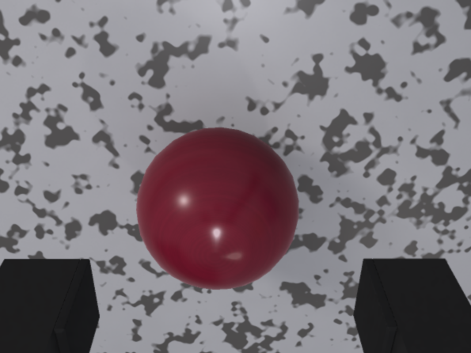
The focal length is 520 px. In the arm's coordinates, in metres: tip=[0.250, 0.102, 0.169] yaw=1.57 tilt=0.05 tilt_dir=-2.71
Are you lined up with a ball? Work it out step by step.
Ball: at (218, 208)
Spot straight below the gripper: (234, 77)
Offset right in the image ≈ -0.005 m
Offset up in the image ≈ -0.028 m
Image right, in the arm's axes = (cos(yaw), sin(yaw)) = (cos(1.57), sin(1.57)) = (0.001, 1.000)
Image up, in the arm's axes = (-sin(yaw), cos(yaw)) = (-1.000, 0.001)
Move = offset right * image right + offset up * image up = -0.005 * (0.001, 1.000) + (-0.028) * (-1.000, 0.001) = (0.028, -0.005) m
New position = tip + move = (0.250, 0.102) + (0.028, -0.005) = (0.278, 0.097) m
Length of the move = sqrt(0.028^2 + (-0.005)^2) = 0.028 m
Lined up (within 0.02 m)? 0.028 >= 0.02, so no
